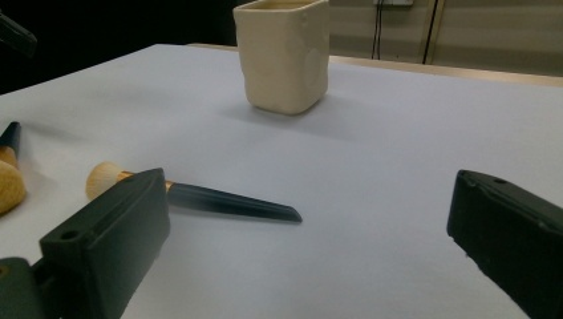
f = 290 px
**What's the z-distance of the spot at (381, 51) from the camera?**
144.5 centimetres

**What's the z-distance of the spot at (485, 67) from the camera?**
126.5 centimetres

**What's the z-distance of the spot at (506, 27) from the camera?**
115.3 centimetres

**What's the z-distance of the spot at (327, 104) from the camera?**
33.9 centimetres

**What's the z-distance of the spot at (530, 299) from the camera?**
6.5 centimetres

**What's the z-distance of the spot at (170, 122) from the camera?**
33.4 centimetres

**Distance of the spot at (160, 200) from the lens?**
8.3 centimetres

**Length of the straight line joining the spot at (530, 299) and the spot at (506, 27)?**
149.1 centimetres

